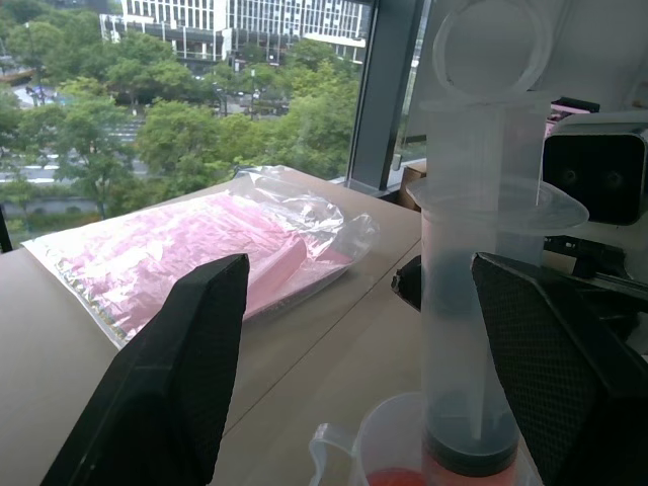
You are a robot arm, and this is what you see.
### For point (322, 344) and the plunger at pixel (484, 157), which is farther from the camera?
My answer is point (322, 344).

### Pick the farther one: point (531, 101) or point (436, 439).
It would be point (436, 439).

### In terms of depth, which comes first from the camera: point (359, 265) or point (106, 270)?
That's point (106, 270).

### Which one is closer up, point (497, 116) or point (608, 133)?
Looks like point (497, 116).

### Length of the straight line joining the plunger at pixel (484, 157) and point (497, 116)?
Just about 1.1 cm.

### Report the point-to-point distance between point (359, 265) and point (106, 270).
It comes to 31.6 cm.

### How far is point (531, 101) from point (436, 439)?
The distance is about 10.5 cm.

